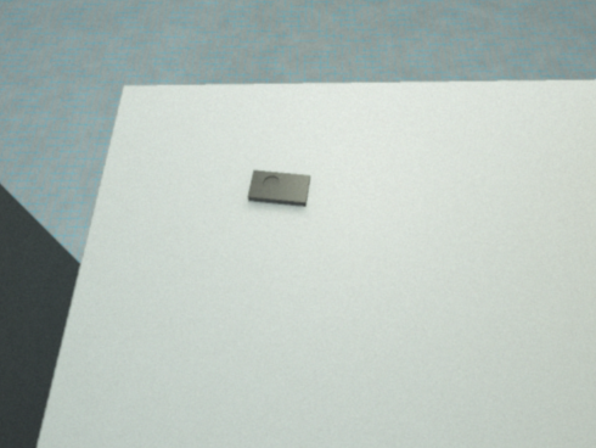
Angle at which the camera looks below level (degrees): 63
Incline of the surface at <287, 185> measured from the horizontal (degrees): 0
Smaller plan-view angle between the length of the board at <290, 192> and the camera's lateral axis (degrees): 8
